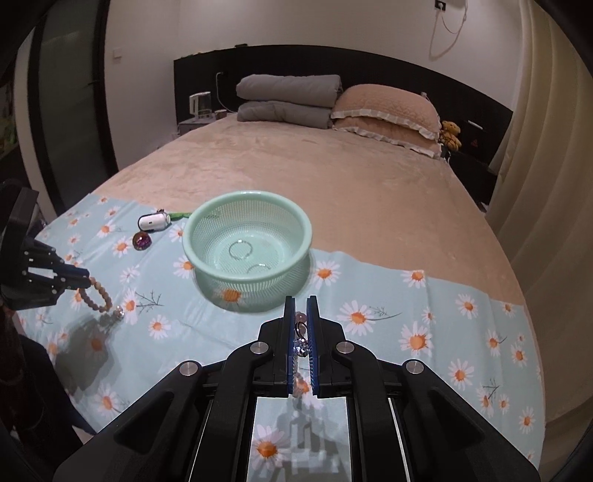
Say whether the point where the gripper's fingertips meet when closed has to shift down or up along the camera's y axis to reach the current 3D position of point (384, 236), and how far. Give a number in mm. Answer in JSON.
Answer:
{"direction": "up", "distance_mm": 59}

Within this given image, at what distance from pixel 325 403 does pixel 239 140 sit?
39.55 inches

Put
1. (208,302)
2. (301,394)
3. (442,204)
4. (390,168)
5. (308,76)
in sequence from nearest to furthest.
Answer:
(301,394) < (208,302) < (442,204) < (390,168) < (308,76)

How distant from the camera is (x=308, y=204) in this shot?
1.832 ft

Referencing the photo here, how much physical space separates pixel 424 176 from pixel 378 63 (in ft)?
3.434

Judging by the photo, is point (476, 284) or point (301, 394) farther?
point (476, 284)

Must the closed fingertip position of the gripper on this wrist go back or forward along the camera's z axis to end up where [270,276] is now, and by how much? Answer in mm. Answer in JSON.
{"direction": "forward", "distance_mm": 168}

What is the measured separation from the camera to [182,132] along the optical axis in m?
1.569

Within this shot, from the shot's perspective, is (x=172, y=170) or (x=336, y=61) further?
(x=336, y=61)

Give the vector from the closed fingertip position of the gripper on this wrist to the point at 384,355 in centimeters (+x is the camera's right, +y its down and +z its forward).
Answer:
(12.6, 11.9, 15.5)

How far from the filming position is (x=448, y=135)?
1.193 m

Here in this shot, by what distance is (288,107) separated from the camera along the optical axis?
119.2cm

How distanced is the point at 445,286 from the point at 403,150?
97.2cm

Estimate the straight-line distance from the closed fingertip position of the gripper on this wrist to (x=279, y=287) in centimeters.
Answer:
24.5

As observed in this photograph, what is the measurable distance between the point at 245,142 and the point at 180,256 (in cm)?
69.9

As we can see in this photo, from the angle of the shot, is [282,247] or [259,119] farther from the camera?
[259,119]

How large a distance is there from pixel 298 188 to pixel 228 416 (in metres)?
0.603

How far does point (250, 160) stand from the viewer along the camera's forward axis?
74.3 cm

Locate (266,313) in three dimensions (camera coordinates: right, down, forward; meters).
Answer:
(-0.044, 0.101, 0.334)

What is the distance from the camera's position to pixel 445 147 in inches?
42.33

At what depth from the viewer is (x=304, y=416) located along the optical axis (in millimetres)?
222

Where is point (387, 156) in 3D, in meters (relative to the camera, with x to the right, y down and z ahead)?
(0.424, -0.419, 0.939)

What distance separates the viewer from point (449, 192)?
0.743m

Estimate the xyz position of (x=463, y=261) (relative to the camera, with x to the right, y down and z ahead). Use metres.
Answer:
(0.410, 0.036, 0.447)

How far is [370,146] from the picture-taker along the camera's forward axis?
103.5 centimetres

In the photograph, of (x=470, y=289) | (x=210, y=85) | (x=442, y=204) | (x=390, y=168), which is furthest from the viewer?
(x=210, y=85)

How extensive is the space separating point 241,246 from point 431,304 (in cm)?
36.6
